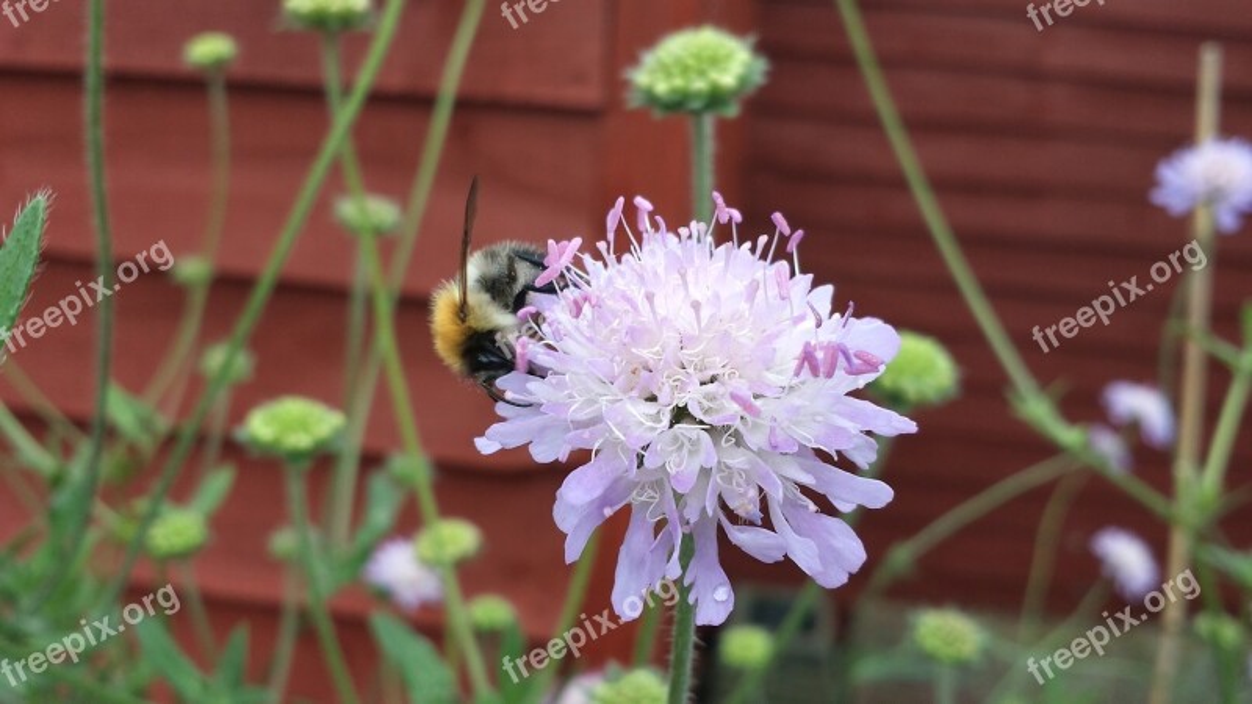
[request] Roughly how long would you say the bumblebee is?
[reply] 0.018 metres
[request] The pink scabious flower at (700,405) and the bumblebee at (484,305): distance?
[A] 0.098 metres
[B] 0.034 metres
[C] 0.165 metres
[D] 0.058 metres
[reply] [B]
[request] From the camera, how far is the pink scabious flower at (700,405)?
[A] 0.128 metres
[B] 0.212 metres
[reply] [A]
[request] 0.069 metres of clearance, enough for the pink scabious flower at (700,405)?
[A] Yes
[B] No
[reply] [A]
[request] Compute the depth of the bumblebee in camera coordinates.
[A] 0.016 metres
[B] 0.156 metres
[C] 0.072 metres
[D] 0.034 metres
[reply] [B]
